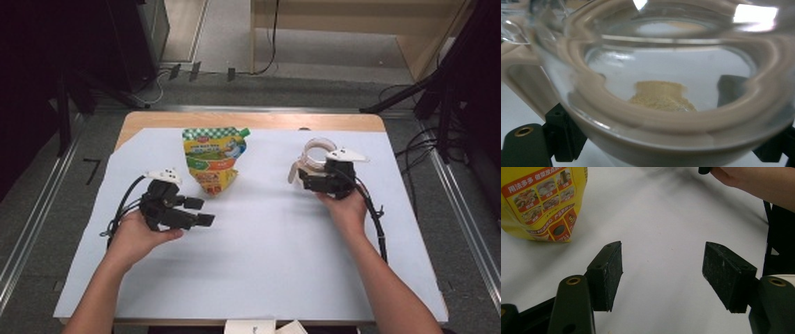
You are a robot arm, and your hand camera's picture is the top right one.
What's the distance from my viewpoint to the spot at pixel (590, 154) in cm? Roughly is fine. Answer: 11 cm
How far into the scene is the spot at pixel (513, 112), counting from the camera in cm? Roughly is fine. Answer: 16 cm
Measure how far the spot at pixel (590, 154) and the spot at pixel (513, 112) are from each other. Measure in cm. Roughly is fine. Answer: 12 cm
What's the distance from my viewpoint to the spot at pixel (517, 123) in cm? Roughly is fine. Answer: 15 cm
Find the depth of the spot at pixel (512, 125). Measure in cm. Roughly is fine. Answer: 15 cm
